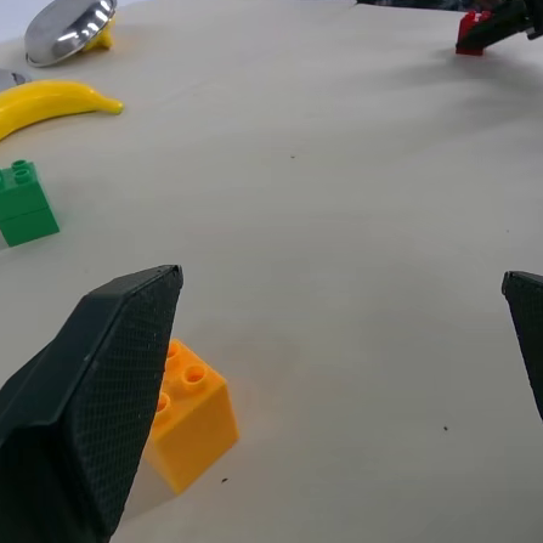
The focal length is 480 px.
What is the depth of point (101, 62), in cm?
62.2
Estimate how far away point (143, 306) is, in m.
0.082
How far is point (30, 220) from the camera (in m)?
0.291
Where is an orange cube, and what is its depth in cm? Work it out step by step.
Position in the image: (194, 426)
Endpoints: (179, 492), (209, 367)
Apparent size = sqrt((209 - 179)^2 + (492 - 367)^2) = 129 px
True size: about 4.6 cm
Depth = focal length * true size / apparent size = 480 * 4.6 / 129 = 17.1 cm
